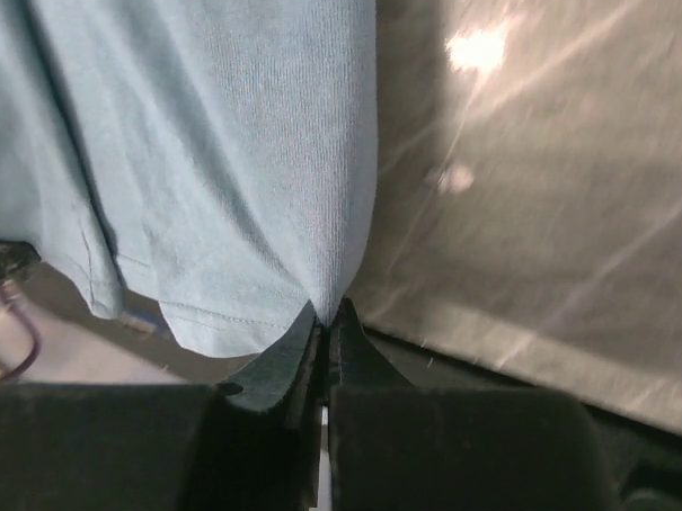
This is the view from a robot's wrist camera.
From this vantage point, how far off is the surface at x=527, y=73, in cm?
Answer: 9.9 cm.
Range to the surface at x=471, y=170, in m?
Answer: 0.119 m.
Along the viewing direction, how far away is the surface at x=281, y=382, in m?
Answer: 0.078 m.
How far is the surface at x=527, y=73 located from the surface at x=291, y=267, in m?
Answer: 0.091 m.
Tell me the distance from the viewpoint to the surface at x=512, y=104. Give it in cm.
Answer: 10.4 cm.
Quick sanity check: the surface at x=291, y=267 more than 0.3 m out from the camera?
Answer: No.
